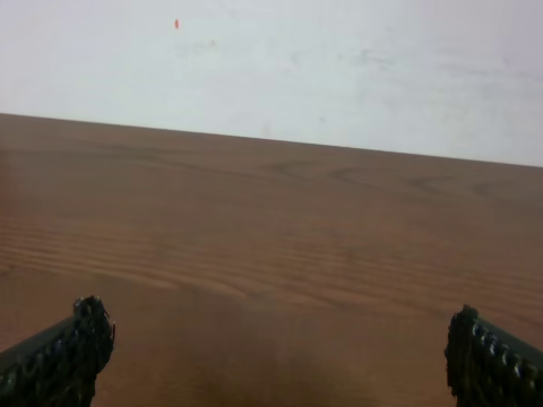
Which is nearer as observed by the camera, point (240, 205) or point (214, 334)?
point (214, 334)

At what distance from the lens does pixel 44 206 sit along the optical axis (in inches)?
16.40

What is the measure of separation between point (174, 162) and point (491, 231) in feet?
1.387

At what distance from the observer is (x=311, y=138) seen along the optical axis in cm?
60.7

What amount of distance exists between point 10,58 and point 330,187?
542 mm

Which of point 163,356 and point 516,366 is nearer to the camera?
point 516,366

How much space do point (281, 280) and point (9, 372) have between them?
0.926 feet

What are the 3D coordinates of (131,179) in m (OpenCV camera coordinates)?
(-0.181, -0.032, 0.480)

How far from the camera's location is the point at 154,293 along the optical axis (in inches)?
12.51

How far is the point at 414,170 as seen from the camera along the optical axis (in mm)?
558

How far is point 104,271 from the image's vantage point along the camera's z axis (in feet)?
1.104

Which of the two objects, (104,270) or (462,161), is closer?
(104,270)

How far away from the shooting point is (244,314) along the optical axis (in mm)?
305

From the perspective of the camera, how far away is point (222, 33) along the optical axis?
1.763 feet

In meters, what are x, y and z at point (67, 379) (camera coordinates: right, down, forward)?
(-0.047, 0.040, 0.084)

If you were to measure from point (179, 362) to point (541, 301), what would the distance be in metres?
0.330

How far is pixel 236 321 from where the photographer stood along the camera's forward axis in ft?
0.979

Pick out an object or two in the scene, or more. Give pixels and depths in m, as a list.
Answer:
- pale wall (309, 68): 0.551 m
